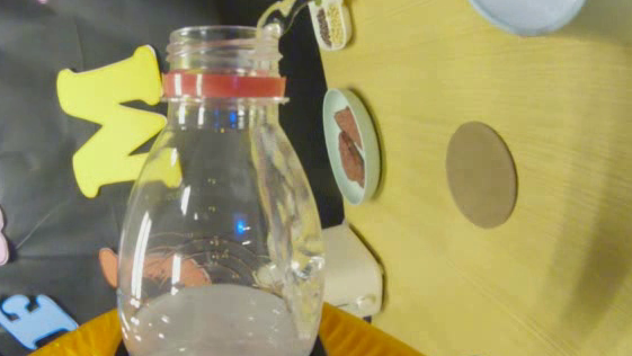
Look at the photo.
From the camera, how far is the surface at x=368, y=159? Looks like 19.4 inches.
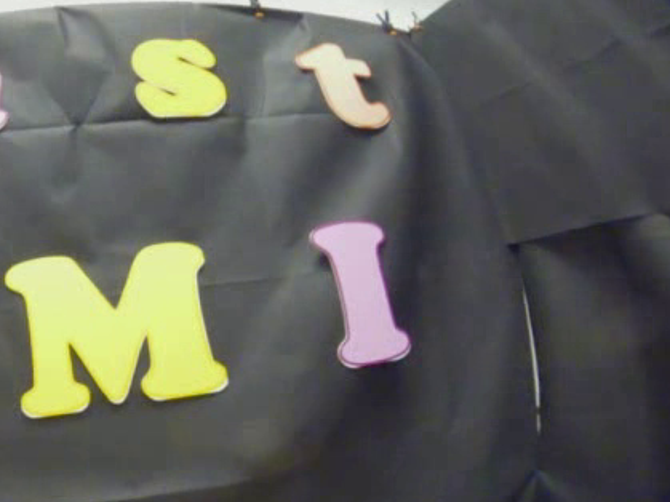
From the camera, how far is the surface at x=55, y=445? Looks like 26.6 inches.
